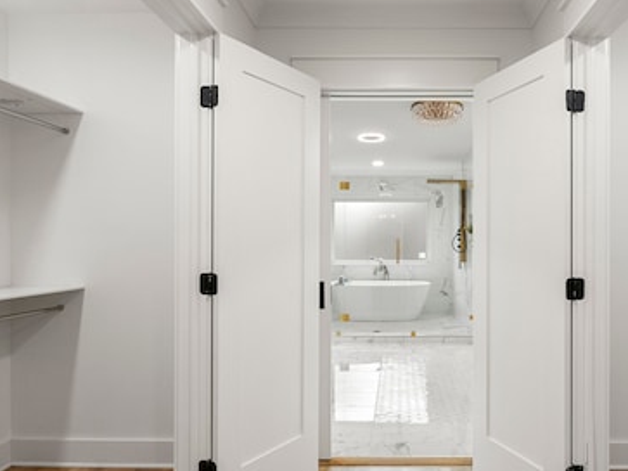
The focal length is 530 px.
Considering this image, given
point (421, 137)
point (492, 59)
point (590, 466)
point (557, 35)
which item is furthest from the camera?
point (421, 137)

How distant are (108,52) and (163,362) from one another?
1.74m

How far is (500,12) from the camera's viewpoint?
9.44ft

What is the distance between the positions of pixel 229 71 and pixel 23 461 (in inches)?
96.0

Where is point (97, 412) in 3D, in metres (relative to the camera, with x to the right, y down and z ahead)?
(-1.17, 0.99, 3.13)

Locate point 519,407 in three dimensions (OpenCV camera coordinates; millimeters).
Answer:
(972, 812, 2337)

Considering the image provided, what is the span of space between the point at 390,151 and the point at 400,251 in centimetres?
224

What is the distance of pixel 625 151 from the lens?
2715mm

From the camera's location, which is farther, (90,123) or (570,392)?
(90,123)

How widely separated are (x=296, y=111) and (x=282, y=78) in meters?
0.17

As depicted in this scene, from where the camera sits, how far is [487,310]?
262 centimetres

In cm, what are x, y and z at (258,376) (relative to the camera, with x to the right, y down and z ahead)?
(-24, 66, 249)

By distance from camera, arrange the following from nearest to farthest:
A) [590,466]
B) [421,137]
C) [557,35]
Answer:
[590,466]
[557,35]
[421,137]

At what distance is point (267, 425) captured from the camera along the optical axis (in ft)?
8.30

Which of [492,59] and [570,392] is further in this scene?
[492,59]

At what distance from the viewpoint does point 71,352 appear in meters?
3.16

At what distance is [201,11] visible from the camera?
7.43ft

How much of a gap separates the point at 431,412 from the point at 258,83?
2.62 metres

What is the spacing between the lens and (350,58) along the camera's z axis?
3.01 meters

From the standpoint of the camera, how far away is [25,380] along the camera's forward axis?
126 inches

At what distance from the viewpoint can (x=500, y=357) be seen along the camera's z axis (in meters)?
2.50

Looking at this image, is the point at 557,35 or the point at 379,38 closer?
the point at 557,35

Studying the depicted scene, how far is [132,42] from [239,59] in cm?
102
